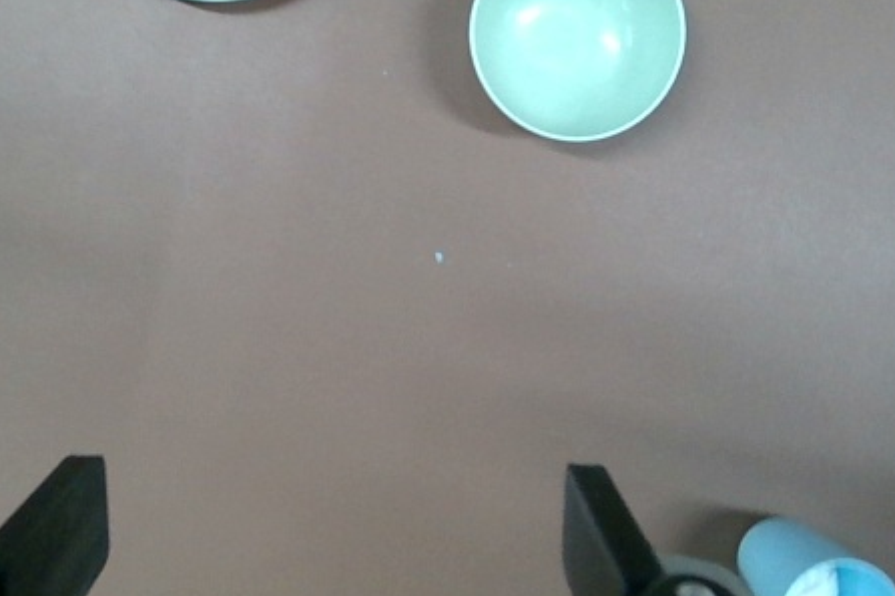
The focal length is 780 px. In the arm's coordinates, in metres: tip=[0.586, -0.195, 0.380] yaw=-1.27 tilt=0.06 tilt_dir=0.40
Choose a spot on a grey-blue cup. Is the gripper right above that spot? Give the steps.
Grey-blue cup: at (801, 574)
Spot straight below the gripper: (376, 286)
Offset right in the image ≈ 0.257 m
Offset up in the image ≈ -0.170 m
Image right, in the arm's axes = (cos(yaw), sin(yaw)) = (cos(-1.27), sin(-1.27)) = (0.296, -0.955)
Image up, in the arm's axes = (-sin(yaw), cos(yaw)) = (0.955, 0.296)
Move = offset right × image right + offset up × image up = 0.257 × (0.296, -0.955) + (-0.170) × (0.955, 0.296) = (-0.086, -0.296) m
New position = tip + move = (0.586, -0.195) + (-0.086, -0.296) = (0.500, -0.491) m
Distance to move = √((-0.086)² + (-0.296)²) = 0.308 m
Lined up (within 0.02 m)? 0.308 ≥ 0.02, so no
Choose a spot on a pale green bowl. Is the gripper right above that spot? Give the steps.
Pale green bowl: at (576, 23)
Spot straight below the gripper: (376, 286)
Offset right in the image ≈ 0.138 m
Offset up in the image ≈ 0.179 m
Image right, in the arm's axes = (cos(yaw), sin(yaw)) = (cos(-1.27), sin(-1.27)) = (0.296, -0.955)
Image up, in the arm's axes = (-sin(yaw), cos(yaw)) = (0.955, 0.296)
Move = offset right × image right + offset up × image up = 0.138 × (0.296, -0.955) + 0.179 × (0.955, 0.296) = (0.212, -0.079) m
New position = tip + move = (0.586, -0.195) + (0.212, -0.079) = (0.798, -0.274) m
Distance to move = √(0.212² + (-0.079)²) = 0.226 m
Lined up (within 0.02 m)? 0.226 ≥ 0.02, so no
